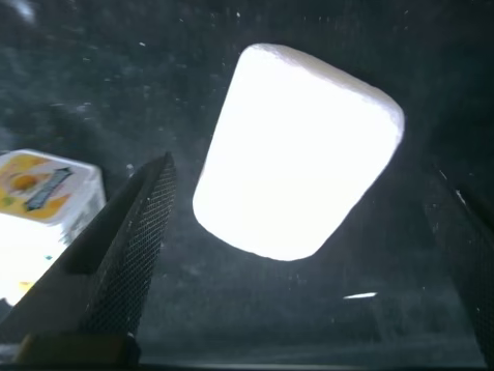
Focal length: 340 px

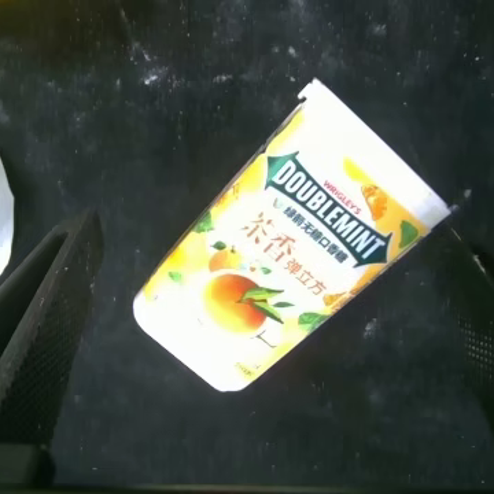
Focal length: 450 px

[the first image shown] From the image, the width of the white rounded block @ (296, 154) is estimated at 0.060 m.
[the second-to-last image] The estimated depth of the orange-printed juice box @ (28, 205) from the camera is 0.136 m.
